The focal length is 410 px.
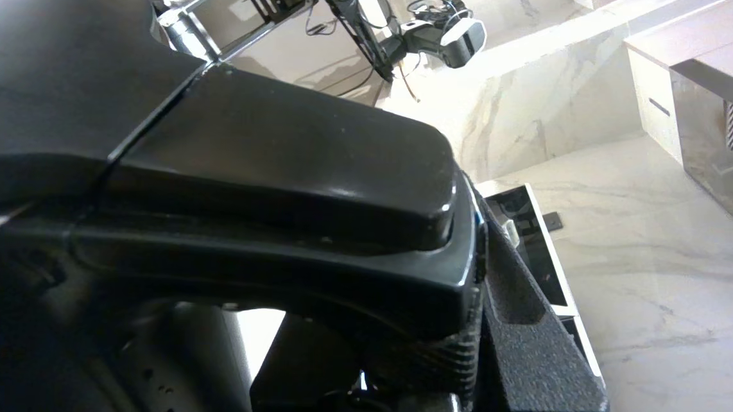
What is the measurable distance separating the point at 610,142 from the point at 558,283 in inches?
42.27

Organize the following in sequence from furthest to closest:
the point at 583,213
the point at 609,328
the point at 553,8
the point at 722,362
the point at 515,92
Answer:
the point at 553,8, the point at 515,92, the point at 583,213, the point at 609,328, the point at 722,362

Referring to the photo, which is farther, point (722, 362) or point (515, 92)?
point (515, 92)

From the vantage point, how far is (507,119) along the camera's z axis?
4.934ft

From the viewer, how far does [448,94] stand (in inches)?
58.76

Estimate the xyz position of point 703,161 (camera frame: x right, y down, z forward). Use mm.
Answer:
(896, -119, 1068)

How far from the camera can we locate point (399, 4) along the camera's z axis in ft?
5.89

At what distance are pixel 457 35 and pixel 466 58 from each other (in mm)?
62

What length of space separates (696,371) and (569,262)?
15.48 inches

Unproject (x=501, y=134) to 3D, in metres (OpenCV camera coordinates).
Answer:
(0.505, -0.265, 1.533)

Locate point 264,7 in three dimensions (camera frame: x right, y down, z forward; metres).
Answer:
(-0.271, -0.527, 1.106)

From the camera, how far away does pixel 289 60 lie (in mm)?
1487

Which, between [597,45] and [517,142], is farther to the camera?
[517,142]

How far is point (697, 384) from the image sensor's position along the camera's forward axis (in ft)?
2.43

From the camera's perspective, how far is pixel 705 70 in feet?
3.29

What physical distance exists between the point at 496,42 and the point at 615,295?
1.19 meters

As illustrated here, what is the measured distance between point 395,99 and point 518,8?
94.2cm

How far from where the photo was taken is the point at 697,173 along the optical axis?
3.648 feet

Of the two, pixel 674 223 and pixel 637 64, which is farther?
pixel 637 64

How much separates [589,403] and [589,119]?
1.62 meters

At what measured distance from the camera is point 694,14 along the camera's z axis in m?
1.24

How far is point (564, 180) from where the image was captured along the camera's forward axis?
141.7 cm

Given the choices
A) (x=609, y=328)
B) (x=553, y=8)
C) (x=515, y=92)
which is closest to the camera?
(x=609, y=328)
